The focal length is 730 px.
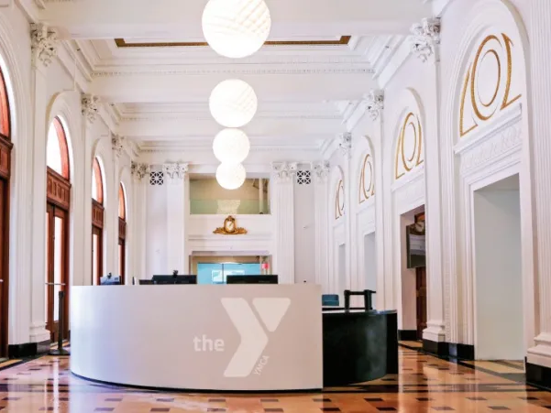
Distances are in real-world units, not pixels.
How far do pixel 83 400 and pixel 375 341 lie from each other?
9.47 feet

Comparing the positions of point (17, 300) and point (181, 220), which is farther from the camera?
point (181, 220)

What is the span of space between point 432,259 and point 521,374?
2.91 metres

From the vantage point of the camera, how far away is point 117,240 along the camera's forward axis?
17668 millimetres

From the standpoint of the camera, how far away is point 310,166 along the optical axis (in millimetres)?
21787

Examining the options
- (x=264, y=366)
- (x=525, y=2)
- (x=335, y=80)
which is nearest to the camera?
(x=264, y=366)

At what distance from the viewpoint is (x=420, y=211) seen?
1179cm

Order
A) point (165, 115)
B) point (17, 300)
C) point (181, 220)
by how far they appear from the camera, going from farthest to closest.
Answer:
point (181, 220) → point (165, 115) → point (17, 300)

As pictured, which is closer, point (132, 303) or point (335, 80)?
point (132, 303)

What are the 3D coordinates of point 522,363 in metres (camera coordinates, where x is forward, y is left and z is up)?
(8.73, -2.89, -1.84)

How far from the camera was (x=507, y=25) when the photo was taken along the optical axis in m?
7.82

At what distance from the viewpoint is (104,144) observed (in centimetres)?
1604

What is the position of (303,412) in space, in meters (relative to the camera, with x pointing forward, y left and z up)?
(5.26, -0.20, -1.48)

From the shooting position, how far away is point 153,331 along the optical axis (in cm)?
628

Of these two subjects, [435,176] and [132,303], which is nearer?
[132,303]

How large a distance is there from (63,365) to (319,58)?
7.55 m

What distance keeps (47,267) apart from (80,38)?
3586 millimetres

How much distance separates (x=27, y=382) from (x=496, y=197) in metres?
5.74

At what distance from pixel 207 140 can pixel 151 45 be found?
23.7 ft

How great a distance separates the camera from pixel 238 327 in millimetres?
6141

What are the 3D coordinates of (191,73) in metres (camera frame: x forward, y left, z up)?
(13.58, 1.57, 2.47)

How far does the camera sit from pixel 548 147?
669 cm

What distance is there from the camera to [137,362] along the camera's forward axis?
20.9 ft
